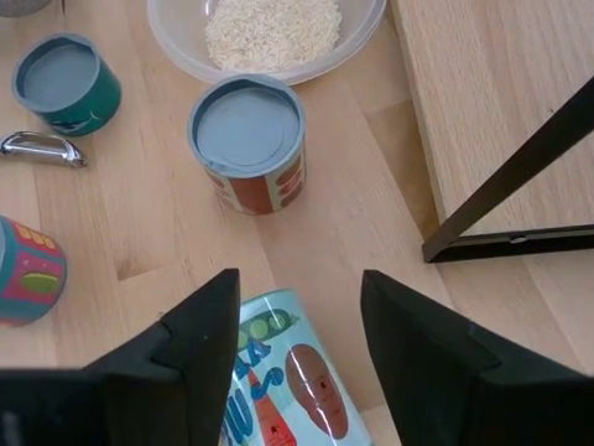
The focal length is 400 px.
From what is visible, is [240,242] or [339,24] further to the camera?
[339,24]

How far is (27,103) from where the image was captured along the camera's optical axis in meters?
0.252

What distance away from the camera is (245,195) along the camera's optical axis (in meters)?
0.222

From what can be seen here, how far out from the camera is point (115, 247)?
0.831 feet

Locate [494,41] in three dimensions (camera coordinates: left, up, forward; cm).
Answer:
(-11.3, 10.4, 23.9)

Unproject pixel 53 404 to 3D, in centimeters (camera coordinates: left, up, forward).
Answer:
(2.1, -1.5, 3.2)

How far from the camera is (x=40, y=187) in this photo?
10.59 inches

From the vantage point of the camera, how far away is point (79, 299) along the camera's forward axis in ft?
0.797

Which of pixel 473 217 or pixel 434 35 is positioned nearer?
pixel 473 217

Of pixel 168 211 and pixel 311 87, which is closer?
pixel 168 211

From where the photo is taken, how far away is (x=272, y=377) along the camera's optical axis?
0.553 ft

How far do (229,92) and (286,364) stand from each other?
0.475 ft

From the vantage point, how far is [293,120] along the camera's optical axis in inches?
8.40

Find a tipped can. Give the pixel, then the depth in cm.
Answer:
(285,371), 17.0 cm

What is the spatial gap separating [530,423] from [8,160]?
0.336 m

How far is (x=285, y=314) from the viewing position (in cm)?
18.4

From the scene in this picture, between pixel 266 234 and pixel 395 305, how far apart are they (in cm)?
17.2

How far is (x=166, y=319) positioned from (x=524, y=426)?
0.186 feet
